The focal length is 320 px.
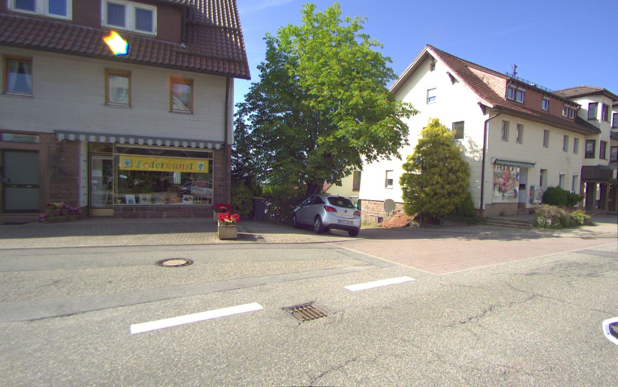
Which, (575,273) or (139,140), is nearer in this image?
(575,273)

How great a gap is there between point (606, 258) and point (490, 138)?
37.7 feet

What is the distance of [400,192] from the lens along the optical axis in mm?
20763

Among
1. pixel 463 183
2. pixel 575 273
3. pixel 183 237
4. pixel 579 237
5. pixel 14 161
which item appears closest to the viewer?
pixel 575 273

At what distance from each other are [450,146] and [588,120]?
14834mm

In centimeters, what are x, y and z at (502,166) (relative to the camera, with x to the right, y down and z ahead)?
(1294, -191, 2141)

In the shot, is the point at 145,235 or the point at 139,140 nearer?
the point at 145,235

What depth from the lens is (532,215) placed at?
15.9 m

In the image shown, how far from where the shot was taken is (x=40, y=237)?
7.90 meters

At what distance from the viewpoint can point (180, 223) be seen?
1058cm

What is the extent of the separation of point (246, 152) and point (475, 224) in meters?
12.6

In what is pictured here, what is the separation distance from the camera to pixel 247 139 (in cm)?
1396

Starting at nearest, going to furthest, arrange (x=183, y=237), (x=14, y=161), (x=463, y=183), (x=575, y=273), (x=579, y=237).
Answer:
(x=575, y=273)
(x=183, y=237)
(x=14, y=161)
(x=579, y=237)
(x=463, y=183)

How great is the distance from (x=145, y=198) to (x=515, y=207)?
2077cm

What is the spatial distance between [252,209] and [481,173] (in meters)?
12.7

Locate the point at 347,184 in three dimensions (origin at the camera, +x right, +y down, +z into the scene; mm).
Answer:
(3571, -1090, 31340)

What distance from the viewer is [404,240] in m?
9.95

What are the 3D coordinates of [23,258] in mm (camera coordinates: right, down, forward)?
(-5501, 1155, 6045)

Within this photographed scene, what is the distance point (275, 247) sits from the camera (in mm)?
7761

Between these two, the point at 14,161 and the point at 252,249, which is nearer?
the point at 252,249

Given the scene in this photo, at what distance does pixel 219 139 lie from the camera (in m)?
12.4

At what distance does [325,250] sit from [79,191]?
9.26m

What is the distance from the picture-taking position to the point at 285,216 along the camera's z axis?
16264 millimetres
